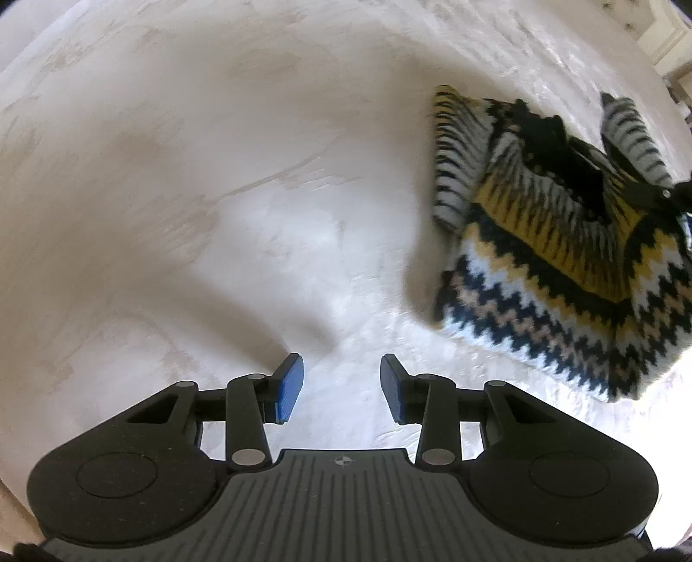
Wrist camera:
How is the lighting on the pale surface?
The pale surface is brightly lit, with soft shadows across it.
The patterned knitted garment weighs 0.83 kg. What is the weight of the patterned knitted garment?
The patterned knitted garment weighs 0.83 kg.
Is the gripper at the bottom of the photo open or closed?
The gripper is open, with a clear gap between its two fingers.
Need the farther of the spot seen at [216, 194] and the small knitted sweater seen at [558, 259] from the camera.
small knitted sweater
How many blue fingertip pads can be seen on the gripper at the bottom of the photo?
Two blue pads
